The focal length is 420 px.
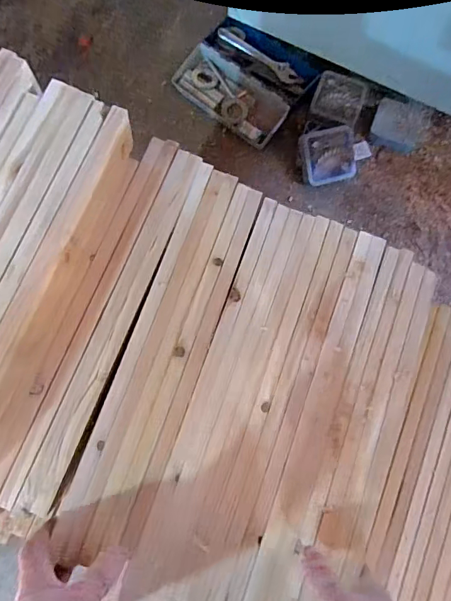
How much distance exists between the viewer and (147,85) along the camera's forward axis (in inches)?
55.05

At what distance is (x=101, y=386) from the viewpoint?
0.499 metres

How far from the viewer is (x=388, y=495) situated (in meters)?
0.563

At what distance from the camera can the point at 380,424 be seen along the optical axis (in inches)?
19.74

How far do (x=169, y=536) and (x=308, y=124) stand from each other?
1225 mm

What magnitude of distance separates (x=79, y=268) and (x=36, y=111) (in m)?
0.190

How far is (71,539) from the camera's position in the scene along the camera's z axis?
17.81 inches

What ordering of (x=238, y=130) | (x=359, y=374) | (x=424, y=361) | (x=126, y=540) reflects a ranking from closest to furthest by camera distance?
(x=126, y=540), (x=359, y=374), (x=424, y=361), (x=238, y=130)

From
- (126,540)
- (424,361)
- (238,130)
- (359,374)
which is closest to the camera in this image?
(126,540)

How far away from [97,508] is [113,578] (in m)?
0.076

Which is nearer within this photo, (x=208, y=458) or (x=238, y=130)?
(x=208, y=458)

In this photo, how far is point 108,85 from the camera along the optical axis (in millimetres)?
1423

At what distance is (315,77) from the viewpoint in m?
1.335

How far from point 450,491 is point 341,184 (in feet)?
3.222

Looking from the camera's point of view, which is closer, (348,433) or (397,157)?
(348,433)

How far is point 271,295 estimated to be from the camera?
53.5 centimetres

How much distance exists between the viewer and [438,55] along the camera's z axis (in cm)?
120.1

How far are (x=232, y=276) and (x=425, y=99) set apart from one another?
1.143m

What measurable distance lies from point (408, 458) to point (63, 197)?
0.556 meters

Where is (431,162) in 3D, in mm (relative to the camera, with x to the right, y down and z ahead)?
(668, -449, 1362)

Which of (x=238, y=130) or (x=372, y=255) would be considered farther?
(x=238, y=130)

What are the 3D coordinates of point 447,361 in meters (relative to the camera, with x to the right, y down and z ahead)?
(0.320, 0.088, 0.604)

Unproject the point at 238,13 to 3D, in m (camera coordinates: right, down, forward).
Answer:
(0.041, -0.908, 1.327)
